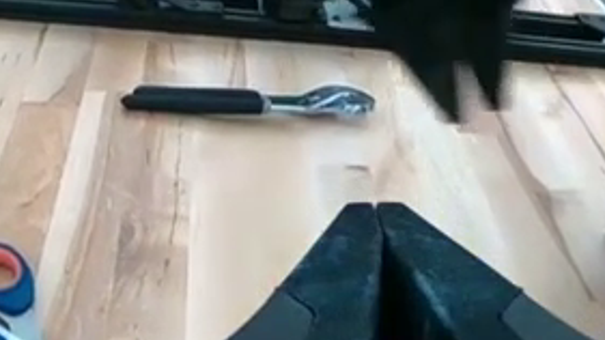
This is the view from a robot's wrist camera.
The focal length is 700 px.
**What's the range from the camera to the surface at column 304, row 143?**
Close to 0.550 m.

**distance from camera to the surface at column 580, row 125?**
About 0.631 m from the camera.

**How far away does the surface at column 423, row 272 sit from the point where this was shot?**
I'd say 0.081 m.

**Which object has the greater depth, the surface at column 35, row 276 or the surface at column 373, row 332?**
Probably the surface at column 35, row 276.

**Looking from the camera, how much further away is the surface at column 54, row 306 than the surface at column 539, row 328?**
Roughly 0.336 m.

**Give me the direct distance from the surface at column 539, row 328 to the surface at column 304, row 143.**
About 0.484 m.

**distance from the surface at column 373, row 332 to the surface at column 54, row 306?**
Estimated: 0.372 m.

